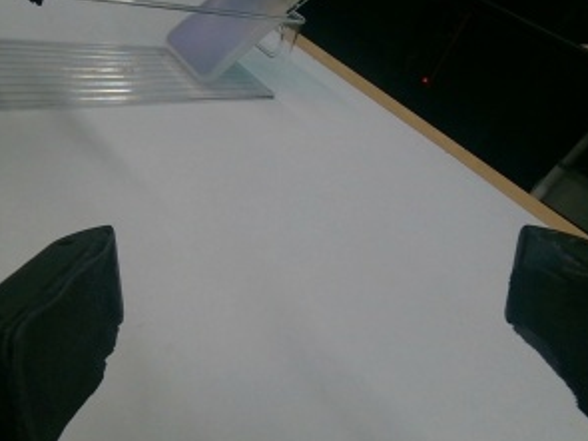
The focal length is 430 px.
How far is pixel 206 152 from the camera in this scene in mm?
296

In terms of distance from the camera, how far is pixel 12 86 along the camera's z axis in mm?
271

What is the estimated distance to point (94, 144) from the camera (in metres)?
0.259

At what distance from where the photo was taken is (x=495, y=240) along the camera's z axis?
1.145ft

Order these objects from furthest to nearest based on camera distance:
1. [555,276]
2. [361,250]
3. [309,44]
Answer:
[309,44]
[361,250]
[555,276]

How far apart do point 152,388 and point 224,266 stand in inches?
2.94

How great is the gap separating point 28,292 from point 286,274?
0.180 meters

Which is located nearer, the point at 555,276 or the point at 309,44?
the point at 555,276

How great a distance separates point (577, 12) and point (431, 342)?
150.4 centimetres

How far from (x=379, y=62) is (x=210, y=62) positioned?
131.3 centimetres

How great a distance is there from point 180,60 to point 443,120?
1673mm

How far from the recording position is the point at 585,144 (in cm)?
143.7

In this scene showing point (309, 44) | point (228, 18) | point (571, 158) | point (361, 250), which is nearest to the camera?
point (361, 250)

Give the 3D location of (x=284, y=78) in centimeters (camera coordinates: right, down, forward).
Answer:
(-1.1, -14.6, 44.3)

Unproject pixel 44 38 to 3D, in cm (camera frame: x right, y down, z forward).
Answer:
(-19.6, -14.3, 32.9)

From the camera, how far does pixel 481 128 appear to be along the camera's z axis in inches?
65.69

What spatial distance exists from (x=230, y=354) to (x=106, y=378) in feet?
0.167

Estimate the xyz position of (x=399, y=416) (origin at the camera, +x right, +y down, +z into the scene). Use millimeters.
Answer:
(47, 87, 196)

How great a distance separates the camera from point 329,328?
0.220 m

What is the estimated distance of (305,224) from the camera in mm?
275

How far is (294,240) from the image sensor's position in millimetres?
260

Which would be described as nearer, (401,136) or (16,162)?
(16,162)

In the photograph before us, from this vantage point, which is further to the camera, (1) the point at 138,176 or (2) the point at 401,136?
(2) the point at 401,136
